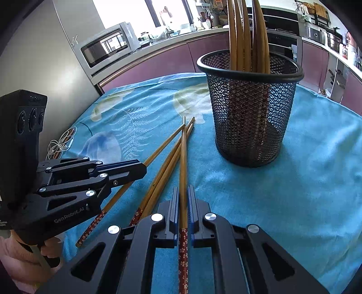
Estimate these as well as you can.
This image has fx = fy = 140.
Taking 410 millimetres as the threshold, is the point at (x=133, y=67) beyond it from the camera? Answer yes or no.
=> Yes.
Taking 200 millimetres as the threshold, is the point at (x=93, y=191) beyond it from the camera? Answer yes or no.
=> No.
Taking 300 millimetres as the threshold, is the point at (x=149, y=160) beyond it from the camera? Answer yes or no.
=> No.
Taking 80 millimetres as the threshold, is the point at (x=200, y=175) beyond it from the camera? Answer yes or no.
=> Yes.
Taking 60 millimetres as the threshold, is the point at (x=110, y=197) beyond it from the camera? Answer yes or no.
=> Yes.
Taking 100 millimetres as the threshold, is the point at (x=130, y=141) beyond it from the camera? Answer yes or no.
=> Yes.
